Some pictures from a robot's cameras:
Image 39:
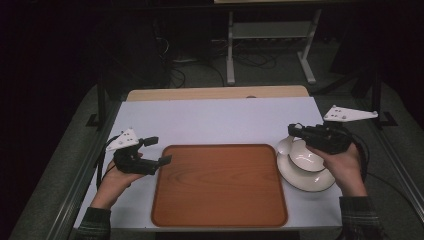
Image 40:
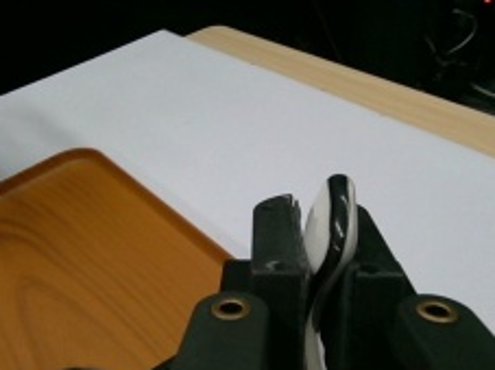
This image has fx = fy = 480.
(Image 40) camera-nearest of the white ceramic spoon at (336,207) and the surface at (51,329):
white ceramic spoon at (336,207)
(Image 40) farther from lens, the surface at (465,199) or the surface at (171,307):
surface at (465,199)
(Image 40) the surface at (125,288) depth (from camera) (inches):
13.4
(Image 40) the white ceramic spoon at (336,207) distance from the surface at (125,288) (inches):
11.4
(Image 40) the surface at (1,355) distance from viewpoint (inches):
12.1
